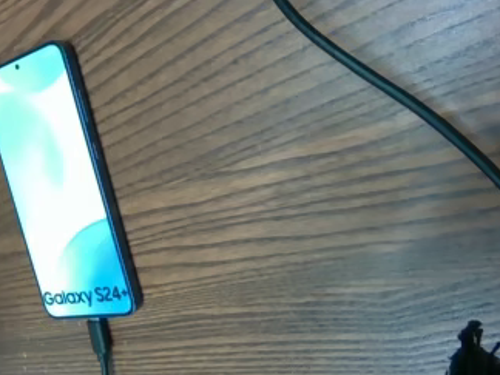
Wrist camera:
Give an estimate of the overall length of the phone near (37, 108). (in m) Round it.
0.16 metres
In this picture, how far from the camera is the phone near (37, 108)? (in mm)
286 millimetres
